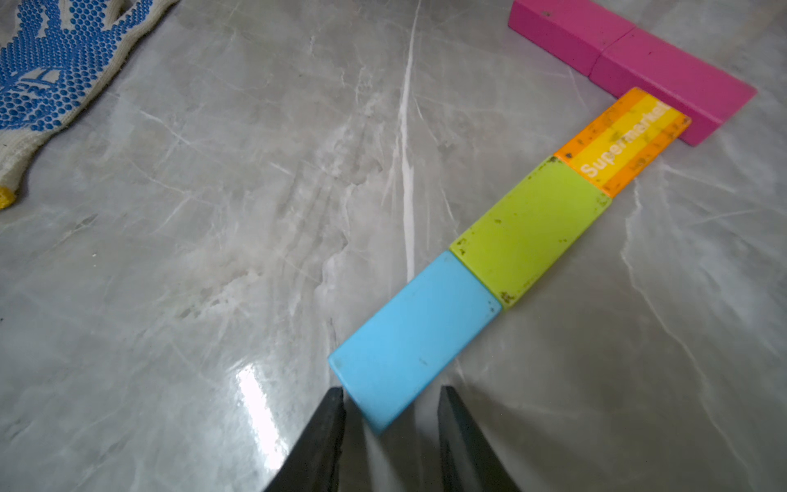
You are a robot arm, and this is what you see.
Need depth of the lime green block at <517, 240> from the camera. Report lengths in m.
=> 0.104 m
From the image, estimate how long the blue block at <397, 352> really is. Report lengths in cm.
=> 5.7 cm
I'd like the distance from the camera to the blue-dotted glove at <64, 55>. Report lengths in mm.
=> 185 mm
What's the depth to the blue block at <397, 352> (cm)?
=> 9.4 cm
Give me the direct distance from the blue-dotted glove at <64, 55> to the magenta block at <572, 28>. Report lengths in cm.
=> 31.9 cm
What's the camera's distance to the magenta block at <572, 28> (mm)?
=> 148 mm
